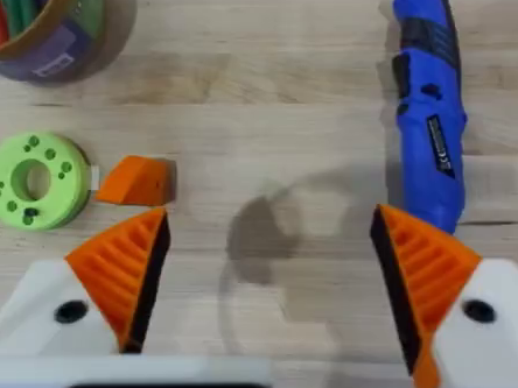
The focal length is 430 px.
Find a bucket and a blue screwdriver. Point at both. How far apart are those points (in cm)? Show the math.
Bucket: at (14, 36), depth: about 32.8 cm
Blue screwdriver: at (431, 111), depth: about 33.2 cm
Difference across the image: about 32.7 cm
Depth difference = 33.2 - 32.8 = 0.4 cm
Distance = sqrt(difference across the image^2 + depth difference^2) = sqrt(32.7^2 + 0.4^2) = 32.7 cm
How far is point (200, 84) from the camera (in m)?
0.39
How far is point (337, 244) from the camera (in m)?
0.37
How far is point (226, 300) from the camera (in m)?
0.38
